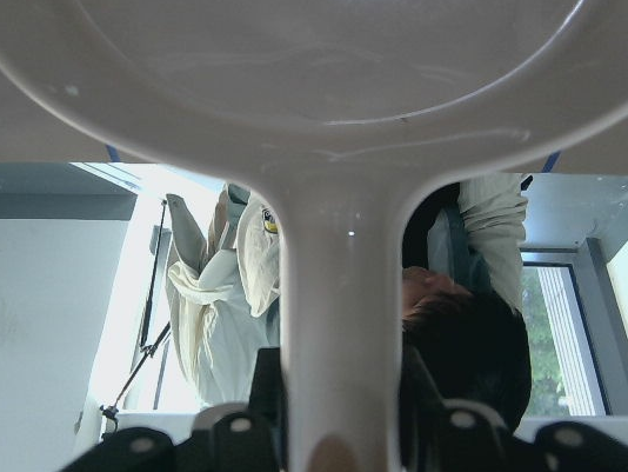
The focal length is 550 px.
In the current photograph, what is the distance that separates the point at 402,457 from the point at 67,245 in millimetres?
1924

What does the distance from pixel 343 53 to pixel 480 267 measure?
2.696ft

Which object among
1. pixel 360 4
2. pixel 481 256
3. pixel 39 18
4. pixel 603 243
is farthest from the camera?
pixel 603 243

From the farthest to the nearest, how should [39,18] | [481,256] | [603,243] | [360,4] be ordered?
1. [603,243]
2. [481,256]
3. [360,4]
4. [39,18]

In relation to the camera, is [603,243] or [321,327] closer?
[321,327]

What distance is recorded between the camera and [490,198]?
0.991m

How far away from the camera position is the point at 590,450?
0.325ft

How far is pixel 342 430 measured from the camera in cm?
13.0

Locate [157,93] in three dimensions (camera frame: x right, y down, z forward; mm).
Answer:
(-52, -47, 180)

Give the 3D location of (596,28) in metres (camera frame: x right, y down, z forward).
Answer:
(0.088, -0.064, 0.173)

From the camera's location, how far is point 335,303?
135mm

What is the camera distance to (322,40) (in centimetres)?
18.6

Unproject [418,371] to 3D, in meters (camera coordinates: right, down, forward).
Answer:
(0.025, 0.033, 0.135)

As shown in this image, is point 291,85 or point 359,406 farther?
point 291,85

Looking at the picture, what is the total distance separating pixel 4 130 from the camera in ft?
1.878

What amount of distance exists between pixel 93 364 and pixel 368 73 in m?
1.684

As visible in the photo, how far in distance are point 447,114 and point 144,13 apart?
0.105 metres

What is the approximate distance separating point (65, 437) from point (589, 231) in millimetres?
1901

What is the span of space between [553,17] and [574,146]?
0.439m

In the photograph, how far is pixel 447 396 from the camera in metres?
0.631

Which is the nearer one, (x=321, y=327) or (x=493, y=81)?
(x=321, y=327)

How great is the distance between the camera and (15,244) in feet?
6.150

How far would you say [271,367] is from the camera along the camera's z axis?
137mm
